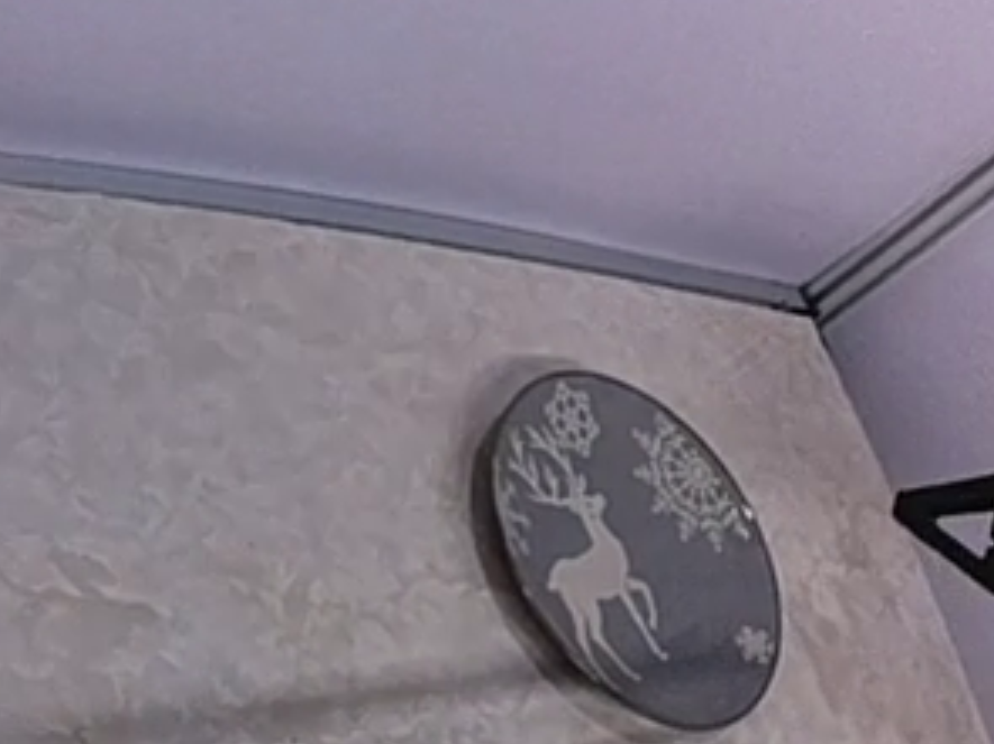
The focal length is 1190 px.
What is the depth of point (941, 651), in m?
0.79
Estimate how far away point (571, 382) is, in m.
0.66
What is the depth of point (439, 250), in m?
0.69
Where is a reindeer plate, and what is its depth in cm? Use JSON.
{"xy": [628, 550], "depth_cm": 64.0}
